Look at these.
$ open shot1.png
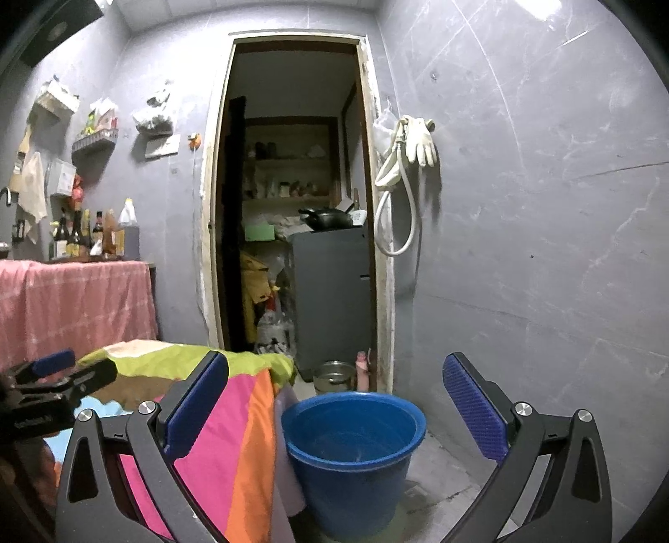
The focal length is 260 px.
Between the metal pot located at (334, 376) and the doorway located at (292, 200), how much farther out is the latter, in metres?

0.95 m

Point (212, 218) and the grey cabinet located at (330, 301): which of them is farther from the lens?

The grey cabinet located at (330, 301)

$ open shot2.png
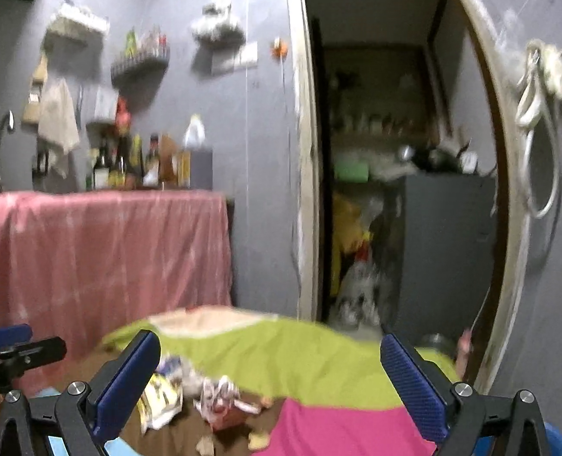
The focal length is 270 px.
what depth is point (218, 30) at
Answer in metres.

0.69 m

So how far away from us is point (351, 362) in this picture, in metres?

0.31 m

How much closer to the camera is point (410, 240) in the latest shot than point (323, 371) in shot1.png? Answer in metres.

0.28 m

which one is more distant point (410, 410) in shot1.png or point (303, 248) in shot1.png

Point (303, 248) in shot1.png

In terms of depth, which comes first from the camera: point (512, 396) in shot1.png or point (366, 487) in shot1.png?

Point (366, 487) in shot1.png

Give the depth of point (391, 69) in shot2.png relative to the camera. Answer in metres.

1.76 m

